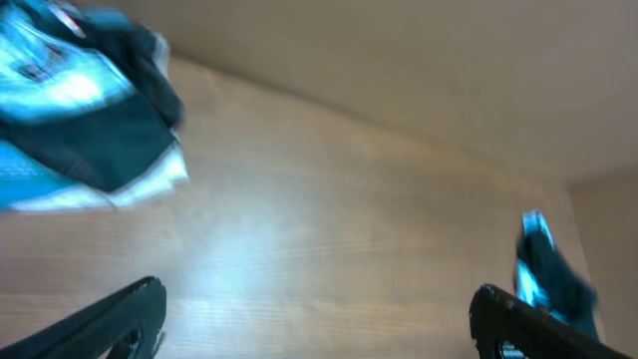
Looking at this photo, would you say the spot at pixel (x=384, y=51) is nearer to the camera than the spot at pixel (x=504, y=285)?
Answer:
Yes.
Tell me the distance from the viewpoint to the spot at pixel (x=76, y=321). Round it.
Answer:
6 centimetres.
camera to the spot at pixel (x=156, y=292) distance pls
Round it.
Answer:
9 centimetres.
How much distance separates the camera from the spot at pixel (x=426, y=335)? Round it.
Answer:
61 centimetres.
